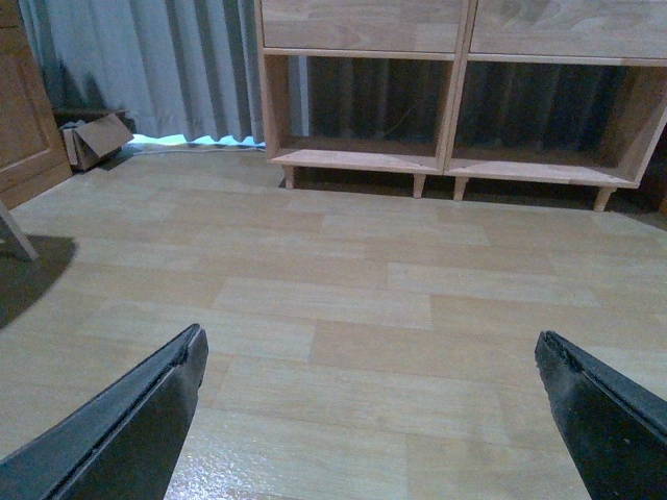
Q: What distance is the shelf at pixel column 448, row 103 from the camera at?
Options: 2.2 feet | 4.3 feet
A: 4.3 feet
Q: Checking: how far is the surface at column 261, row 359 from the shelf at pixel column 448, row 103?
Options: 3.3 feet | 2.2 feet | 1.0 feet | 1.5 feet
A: 3.3 feet
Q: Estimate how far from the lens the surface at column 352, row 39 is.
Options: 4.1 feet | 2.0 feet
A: 4.1 feet
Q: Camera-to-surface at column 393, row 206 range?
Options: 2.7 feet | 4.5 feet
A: 4.5 feet
